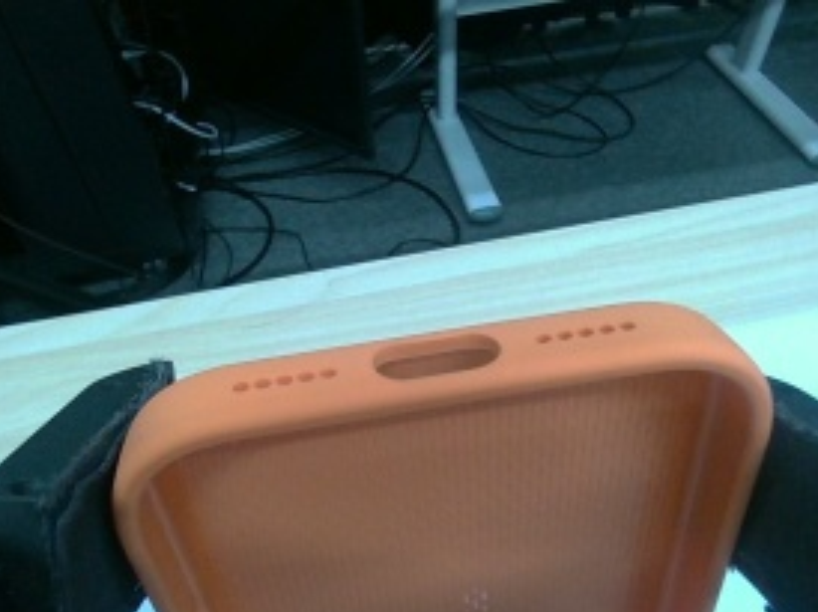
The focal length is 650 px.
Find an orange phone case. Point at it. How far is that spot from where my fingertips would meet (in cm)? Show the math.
Where the fingertips would meet: pixel (431, 401), depth ≈ 11.4 cm
Orange phone case: pixel (431, 511), depth ≈ 8.2 cm
Forward = object depth - fingertip depth = 8.2 - 11.4 = -3.2 cm
Right of the fingertips ≈ -0.3 cm
Down from the fingertips ≈ 1.2 cm
Total distance = sqrt(forward^2 + right^2 + down^2) = sqrt((-3.2)^2 + (-0.3)^2 + 1.2^2) = 3.4 cm
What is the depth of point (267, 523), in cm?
8.1
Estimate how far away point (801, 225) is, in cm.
32.1
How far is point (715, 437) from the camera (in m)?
0.078
